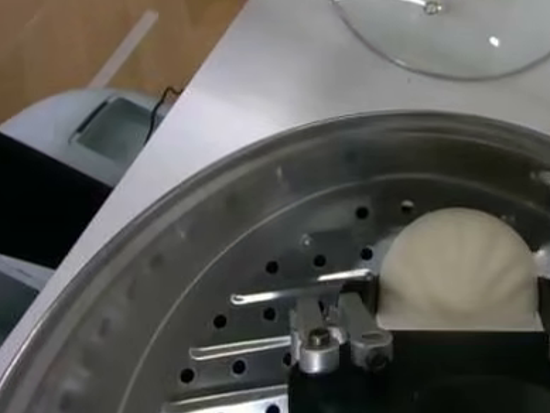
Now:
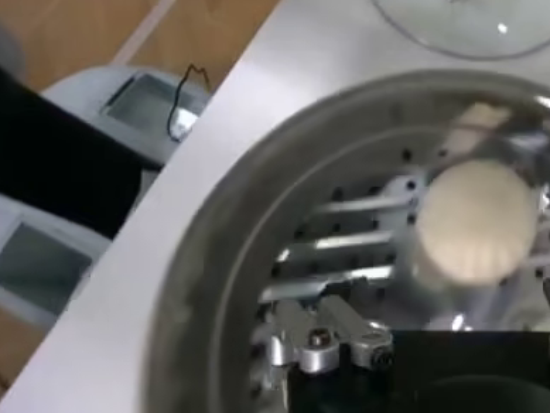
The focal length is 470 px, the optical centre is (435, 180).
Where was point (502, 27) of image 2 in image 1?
[494, 40]
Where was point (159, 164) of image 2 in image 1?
hidden
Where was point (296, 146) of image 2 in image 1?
[195, 219]
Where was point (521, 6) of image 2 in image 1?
[511, 17]
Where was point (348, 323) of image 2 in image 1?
on the gripper
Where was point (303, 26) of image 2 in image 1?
[261, 46]
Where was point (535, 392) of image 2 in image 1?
on the gripper
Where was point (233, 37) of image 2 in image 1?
hidden
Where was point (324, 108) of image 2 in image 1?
[226, 169]
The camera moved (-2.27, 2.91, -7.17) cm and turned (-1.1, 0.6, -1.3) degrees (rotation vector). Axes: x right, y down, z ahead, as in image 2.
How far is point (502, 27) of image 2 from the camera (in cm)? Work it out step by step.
Match in image 1: (494, 40)
Lens distortion: small
Without the rotation = (494, 40) rotated by (1.1, -0.6, 1.3) degrees = (493, 32)
Parallax in x = 493 - 502 = -9 px, too small to triangulate
Depth ~ 53.5 cm
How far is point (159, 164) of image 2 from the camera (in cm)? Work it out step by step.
Match in image 1: hidden, so can't triangulate
Depth ~ 94.3 cm
